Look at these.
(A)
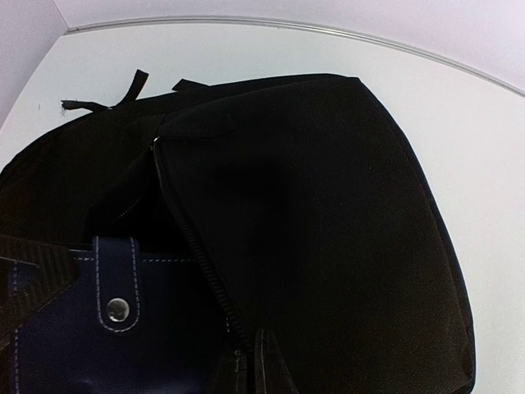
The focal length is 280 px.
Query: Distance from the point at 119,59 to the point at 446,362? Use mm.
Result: 545 mm
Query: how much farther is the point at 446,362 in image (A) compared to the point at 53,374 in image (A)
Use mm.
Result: About 35 mm further away.
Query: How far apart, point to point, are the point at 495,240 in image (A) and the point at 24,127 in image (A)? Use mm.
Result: The distance is about 730 mm.
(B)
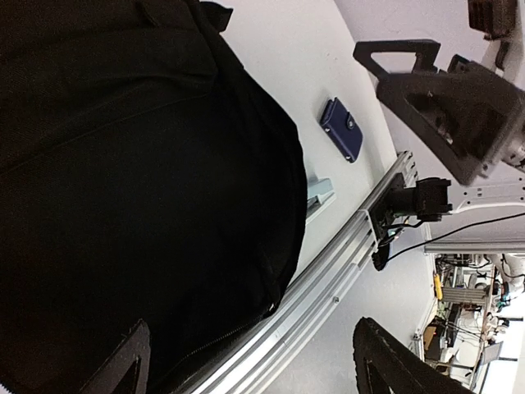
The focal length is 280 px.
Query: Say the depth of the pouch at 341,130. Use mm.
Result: It's roughly 479 mm from the lens.
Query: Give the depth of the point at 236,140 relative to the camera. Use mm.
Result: It's about 235 mm away.
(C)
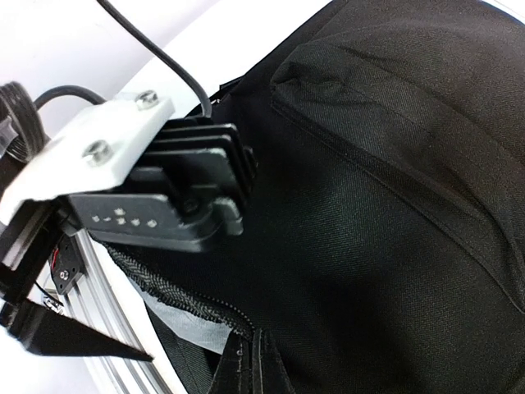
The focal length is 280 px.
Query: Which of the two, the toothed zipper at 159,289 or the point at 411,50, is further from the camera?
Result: It would be the point at 411,50.
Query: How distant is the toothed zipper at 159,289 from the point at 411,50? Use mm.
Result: Straight line: 189 mm.
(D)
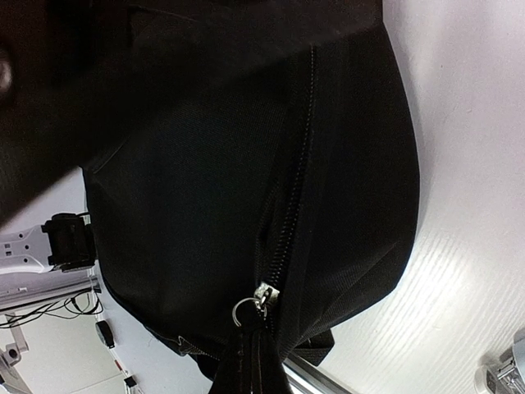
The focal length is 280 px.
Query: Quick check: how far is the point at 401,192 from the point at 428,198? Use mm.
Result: ~28 mm
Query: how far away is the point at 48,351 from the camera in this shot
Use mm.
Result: 1060 mm, roughly.
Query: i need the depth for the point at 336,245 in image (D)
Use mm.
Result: 147 mm, roughly.
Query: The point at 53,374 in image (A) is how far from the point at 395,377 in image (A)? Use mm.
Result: About 161 mm.
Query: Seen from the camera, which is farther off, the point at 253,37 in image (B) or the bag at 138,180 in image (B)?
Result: I'd go with the point at 253,37 in image (B).
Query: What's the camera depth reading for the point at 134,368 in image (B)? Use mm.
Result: Looks like 75 mm.
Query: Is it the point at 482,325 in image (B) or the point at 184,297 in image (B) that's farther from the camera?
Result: The point at 482,325 in image (B) is the farther one.
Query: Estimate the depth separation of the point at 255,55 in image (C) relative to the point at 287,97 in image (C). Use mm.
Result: Close to 188 mm.
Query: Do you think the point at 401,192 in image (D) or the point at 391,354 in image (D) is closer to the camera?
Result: Closer: the point at 401,192 in image (D)
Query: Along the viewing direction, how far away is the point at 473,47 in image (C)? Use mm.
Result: The point at 473,47 in image (C) sits about 128 mm away.
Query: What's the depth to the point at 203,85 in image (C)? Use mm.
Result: Somewhere near 377 mm.
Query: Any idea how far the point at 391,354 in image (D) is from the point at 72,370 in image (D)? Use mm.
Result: About 1756 mm apart.
